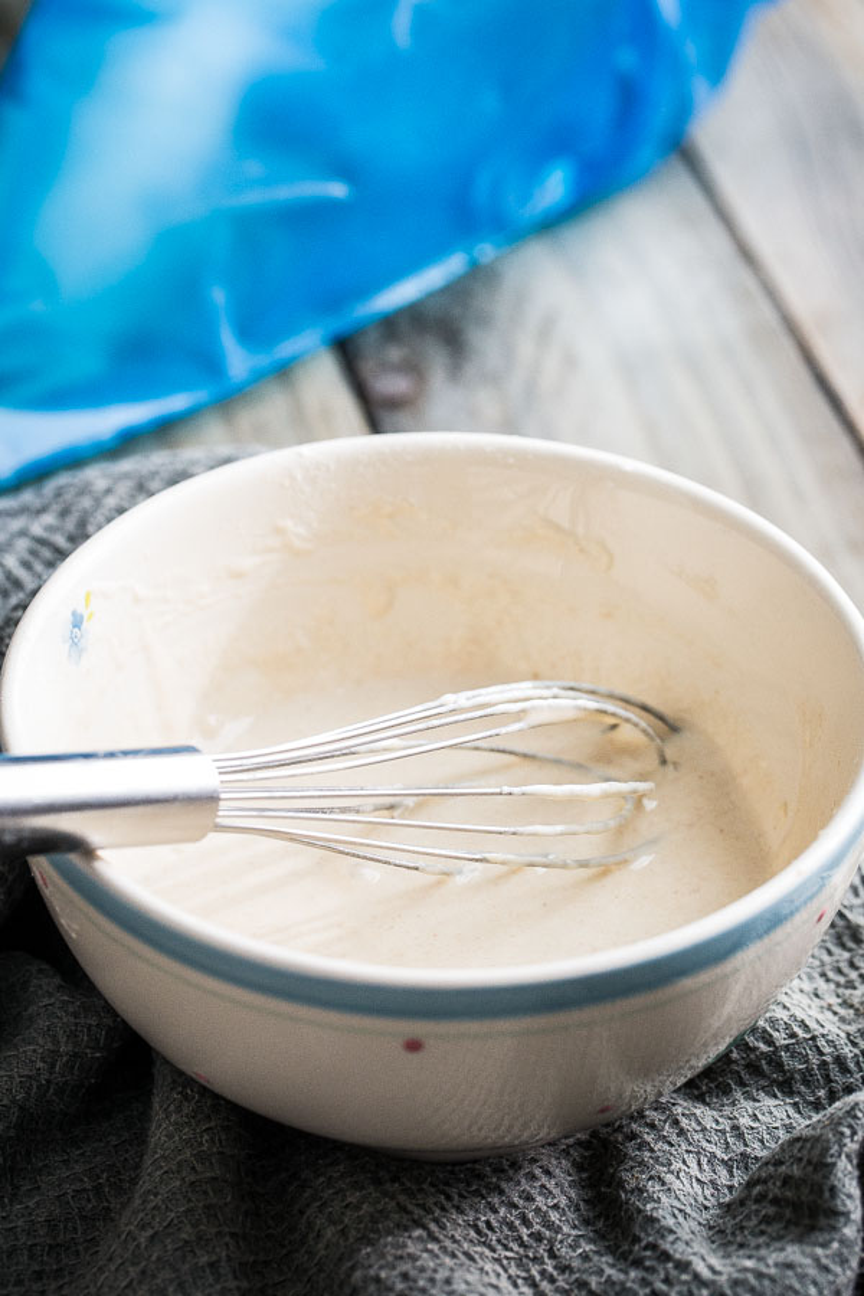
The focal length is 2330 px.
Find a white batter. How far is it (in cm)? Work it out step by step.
Position in the image: (477, 896)
Endpoints: (126, 867), (765, 850)
Apparent size = √((765 − 126)² + (867 − 850)²) = 639 px
Real size ≈ 13.0 cm
Distance from the camera = focal length × real size ÷ apparent size = 2330 × 13.0 ÷ 639 = 47.4 cm
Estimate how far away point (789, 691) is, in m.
0.48
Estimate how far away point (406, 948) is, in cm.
45.9
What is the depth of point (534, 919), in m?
0.47
